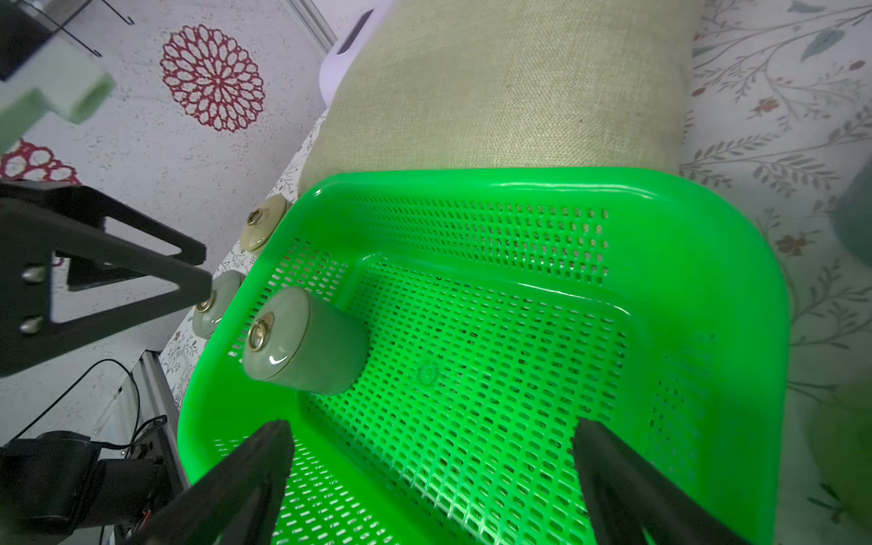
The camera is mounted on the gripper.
Measured at the fingertips, my distance to the basket located at (x=552, y=296) is 18.3 centimetres.
